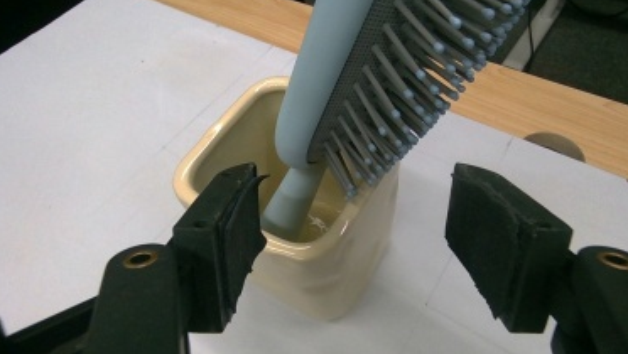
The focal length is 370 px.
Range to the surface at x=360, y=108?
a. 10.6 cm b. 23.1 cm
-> a
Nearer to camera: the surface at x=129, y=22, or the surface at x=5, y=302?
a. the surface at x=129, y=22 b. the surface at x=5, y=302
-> b
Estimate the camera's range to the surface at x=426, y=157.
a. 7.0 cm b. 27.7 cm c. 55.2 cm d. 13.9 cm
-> b
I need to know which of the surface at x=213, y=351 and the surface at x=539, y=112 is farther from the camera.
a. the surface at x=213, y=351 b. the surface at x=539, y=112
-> b
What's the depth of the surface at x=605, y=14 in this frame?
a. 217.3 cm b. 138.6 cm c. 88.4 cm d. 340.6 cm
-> b
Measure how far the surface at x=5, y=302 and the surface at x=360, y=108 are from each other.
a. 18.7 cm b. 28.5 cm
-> b
